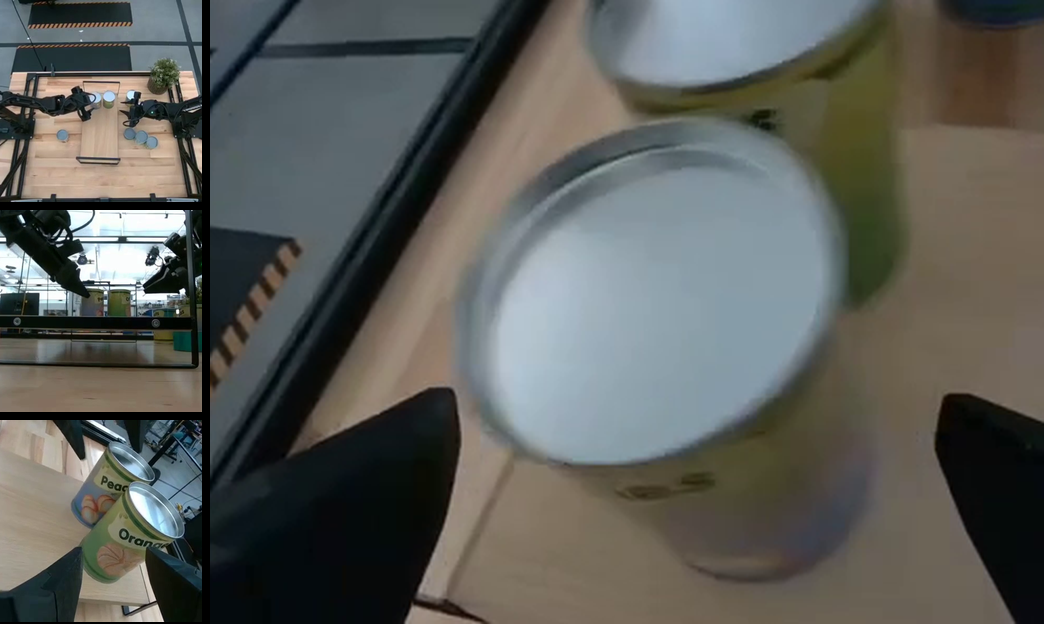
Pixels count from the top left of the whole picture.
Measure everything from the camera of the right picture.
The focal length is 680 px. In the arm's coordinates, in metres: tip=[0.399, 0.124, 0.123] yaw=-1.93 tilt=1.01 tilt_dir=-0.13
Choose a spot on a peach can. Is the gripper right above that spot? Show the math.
Peach can: at (659, 328)
Where the gripper would land: (716, 432)
Gap right in the picture ≈ -0.006 m
Gap up in the picture ≈ 0.013 m
Picture right, in the arm's axes = (cos(yaw), sin(yaw)) = (cos(-1.93), sin(-1.93)) = (-0.352, -0.936)
Picture up, in the arm's axes = (-sin(yaw), cos(yaw)) = (0.936, -0.352)
Move = gap right * picture right + gap up * picture up = -0.006 * (-0.352, -0.936) + 0.013 * (0.936, -0.352) = (0.014, 0.001) m
Goal = tip + move = (0.399, 0.124) + (0.014, 0.001) = (0.413, 0.125) m
Distance to move = sqrt(0.014^2 + 0.001^2) = 0.014 m
Lined up (within 0.02 m)? 0.014 < 0.02, so yes
